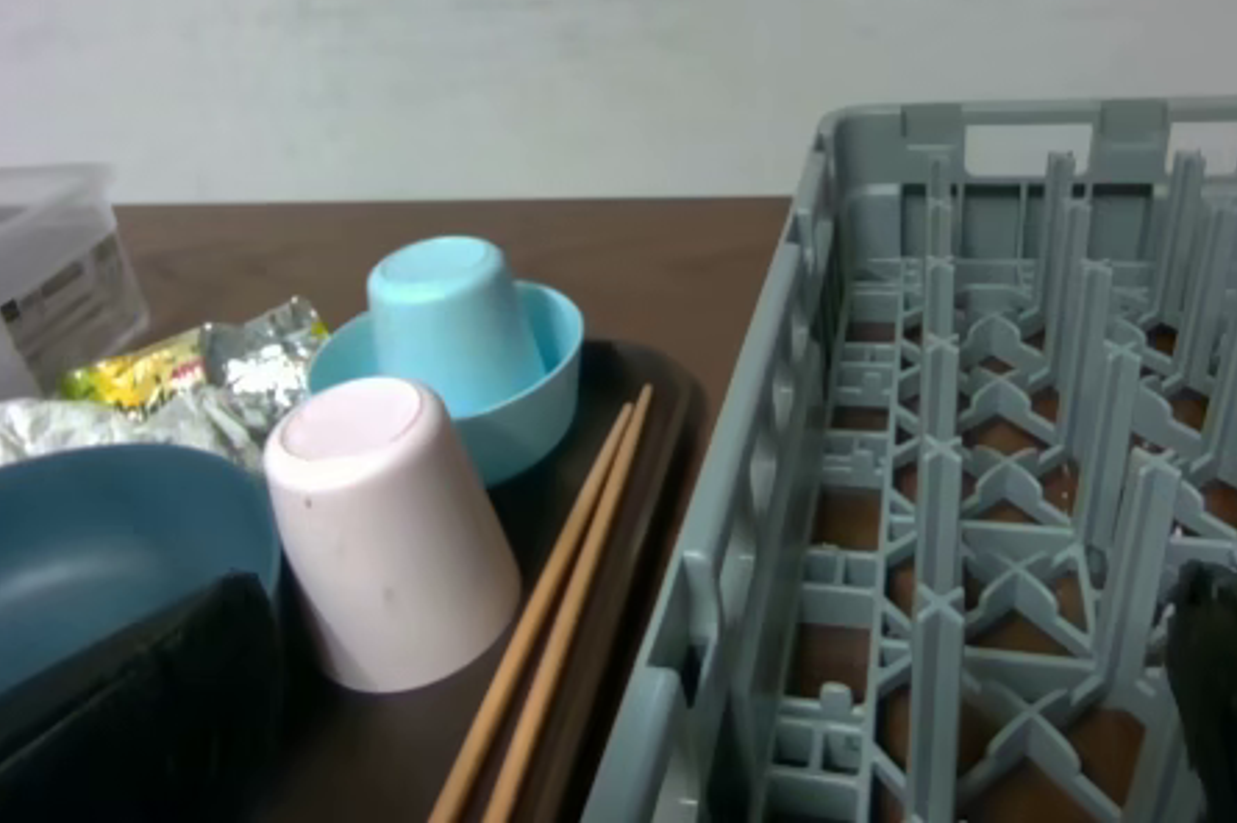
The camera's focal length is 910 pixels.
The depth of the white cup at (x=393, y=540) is 26.7 centimeters.
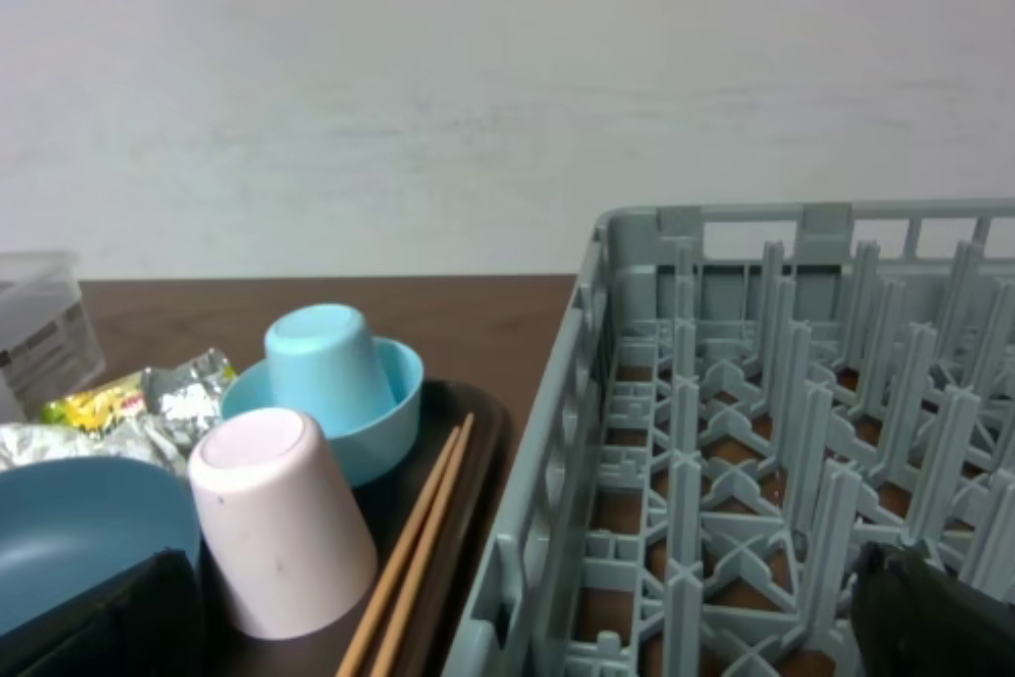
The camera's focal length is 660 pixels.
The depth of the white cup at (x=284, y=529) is 26.9 centimeters.
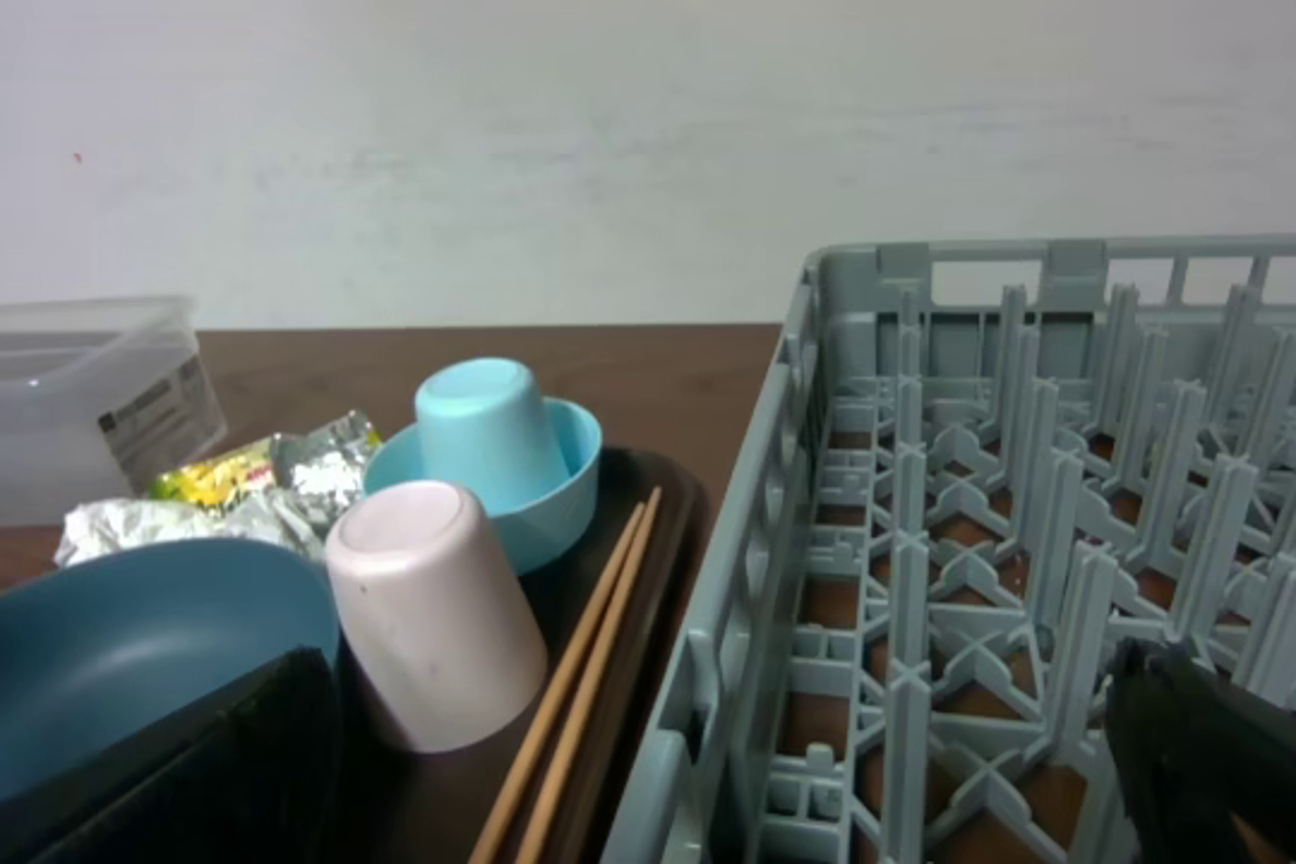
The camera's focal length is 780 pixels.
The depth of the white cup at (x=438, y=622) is 26.7 centimeters.
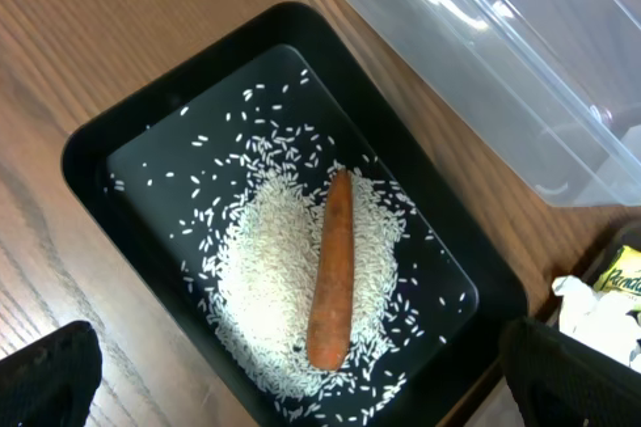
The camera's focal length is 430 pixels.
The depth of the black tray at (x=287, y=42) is 30.4 centimeters.
